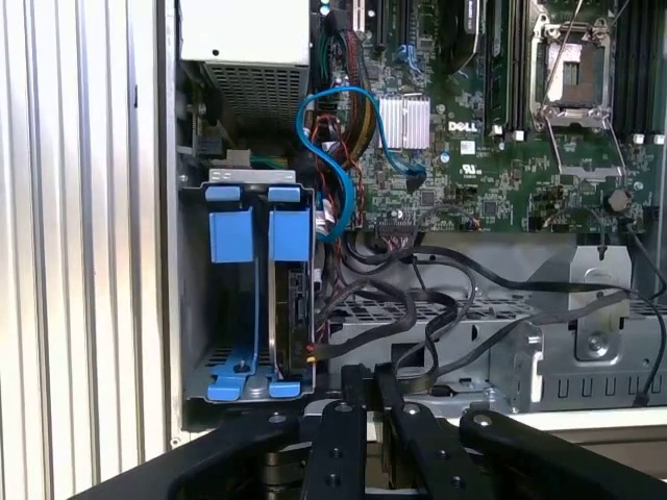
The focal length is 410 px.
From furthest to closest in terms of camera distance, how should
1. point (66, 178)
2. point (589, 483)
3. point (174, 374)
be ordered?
1. point (66, 178)
2. point (174, 374)
3. point (589, 483)

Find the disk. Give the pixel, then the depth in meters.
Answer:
(293, 311), 0.225 meters

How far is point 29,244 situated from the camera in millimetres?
342

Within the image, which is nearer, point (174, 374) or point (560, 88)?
point (174, 374)

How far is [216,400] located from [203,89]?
0.555 feet

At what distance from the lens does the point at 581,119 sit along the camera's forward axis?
36.5 cm

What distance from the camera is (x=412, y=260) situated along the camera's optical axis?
1.184 ft

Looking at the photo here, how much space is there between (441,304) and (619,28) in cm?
30.2

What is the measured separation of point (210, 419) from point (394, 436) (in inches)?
5.16

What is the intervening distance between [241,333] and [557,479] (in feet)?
0.91

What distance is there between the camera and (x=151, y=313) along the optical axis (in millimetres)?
358

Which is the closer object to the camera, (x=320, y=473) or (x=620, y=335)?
(x=320, y=473)

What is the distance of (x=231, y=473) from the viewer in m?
0.10

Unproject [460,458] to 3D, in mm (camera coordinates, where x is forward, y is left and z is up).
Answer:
(95, -29, -47)

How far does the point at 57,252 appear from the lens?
0.35 m

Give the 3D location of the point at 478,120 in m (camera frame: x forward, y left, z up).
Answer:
(0.362, -0.129, 0.119)

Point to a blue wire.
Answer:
[339,173]

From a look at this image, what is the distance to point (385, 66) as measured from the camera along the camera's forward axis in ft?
1.15

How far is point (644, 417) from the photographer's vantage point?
230 millimetres
